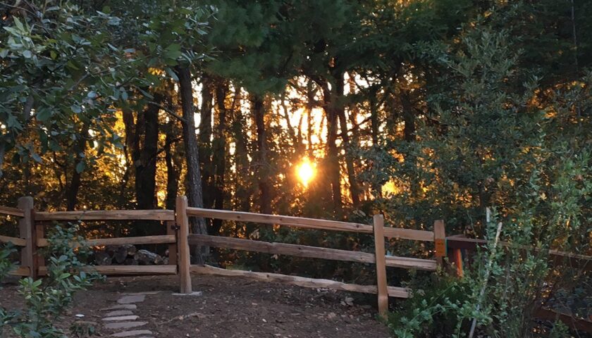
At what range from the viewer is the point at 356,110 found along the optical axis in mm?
14195

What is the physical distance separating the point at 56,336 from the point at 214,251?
30.8ft

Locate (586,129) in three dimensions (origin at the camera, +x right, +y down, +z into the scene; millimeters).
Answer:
(3466, -466, 7059)

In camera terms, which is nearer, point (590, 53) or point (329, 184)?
point (590, 53)

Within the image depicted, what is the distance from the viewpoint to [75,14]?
3.85 meters

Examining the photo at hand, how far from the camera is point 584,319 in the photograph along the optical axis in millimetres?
4770

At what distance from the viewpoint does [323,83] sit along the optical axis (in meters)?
12.8

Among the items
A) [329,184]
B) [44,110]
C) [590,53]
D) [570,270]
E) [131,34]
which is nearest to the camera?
[44,110]

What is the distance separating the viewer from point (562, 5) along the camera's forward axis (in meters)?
9.53

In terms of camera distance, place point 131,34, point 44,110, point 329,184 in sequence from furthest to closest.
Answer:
point 329,184 → point 131,34 → point 44,110

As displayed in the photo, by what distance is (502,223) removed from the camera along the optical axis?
5.29 metres

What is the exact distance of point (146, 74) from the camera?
130 inches

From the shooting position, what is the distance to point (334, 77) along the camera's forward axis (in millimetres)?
12148

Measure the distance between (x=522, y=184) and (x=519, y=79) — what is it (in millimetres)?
3333

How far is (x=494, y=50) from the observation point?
21.4 feet

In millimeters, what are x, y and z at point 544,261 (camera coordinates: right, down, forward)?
(1813, 676, 4320)

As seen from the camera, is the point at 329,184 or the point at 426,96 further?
the point at 329,184

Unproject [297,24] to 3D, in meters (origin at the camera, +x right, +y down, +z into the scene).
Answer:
(0.02, -2.50, 10.22)

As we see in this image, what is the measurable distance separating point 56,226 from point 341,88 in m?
8.70

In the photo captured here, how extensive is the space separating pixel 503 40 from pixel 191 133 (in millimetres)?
5437

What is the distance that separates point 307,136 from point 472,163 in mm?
9626

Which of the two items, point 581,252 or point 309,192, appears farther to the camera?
point 309,192

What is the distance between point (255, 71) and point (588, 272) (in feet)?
18.8
